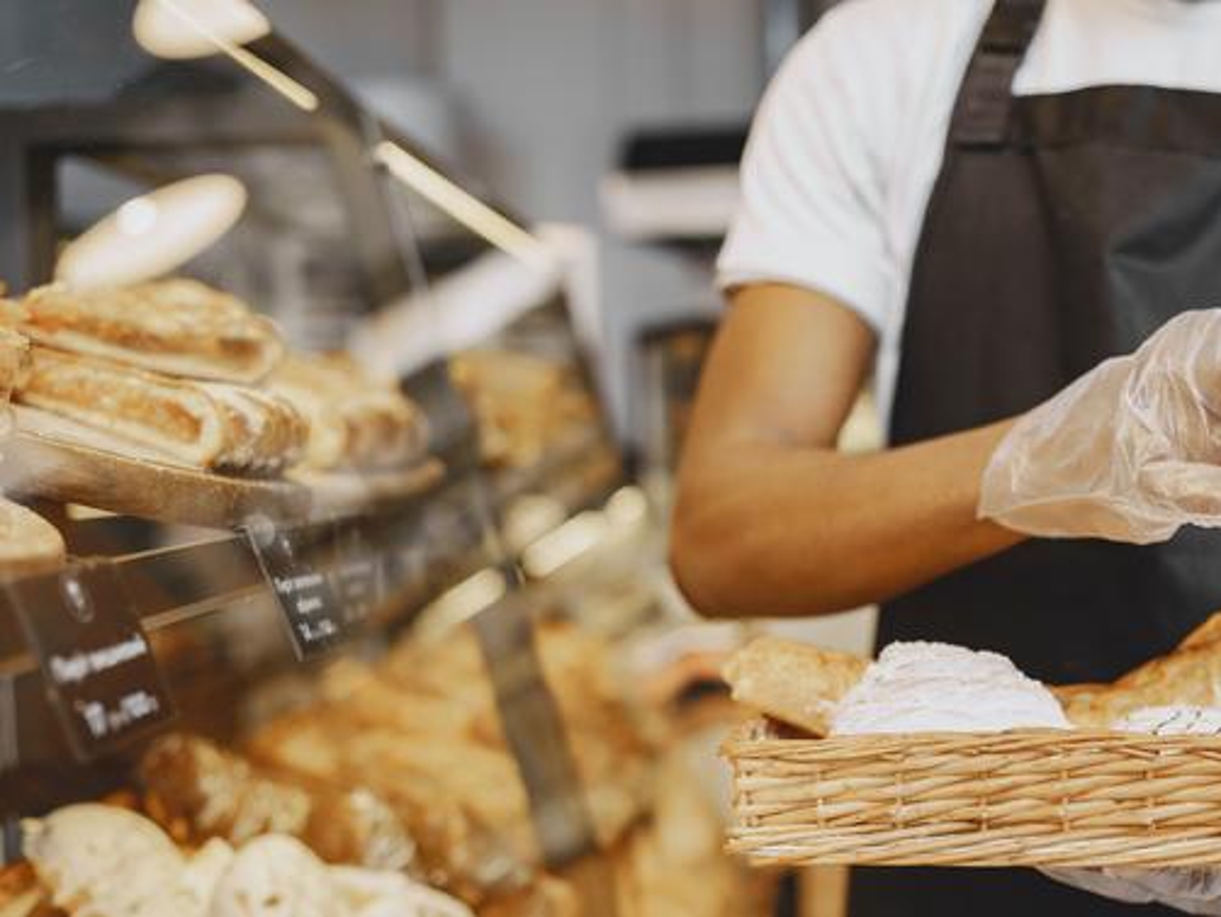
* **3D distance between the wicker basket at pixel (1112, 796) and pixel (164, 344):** 67 cm
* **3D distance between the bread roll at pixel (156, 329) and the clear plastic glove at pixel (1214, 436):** 66 cm
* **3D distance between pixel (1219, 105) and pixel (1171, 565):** 31 cm
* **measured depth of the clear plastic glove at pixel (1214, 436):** 151 cm
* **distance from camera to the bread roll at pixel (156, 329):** 177 cm
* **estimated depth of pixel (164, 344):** 177 cm
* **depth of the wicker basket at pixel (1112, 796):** 146 cm
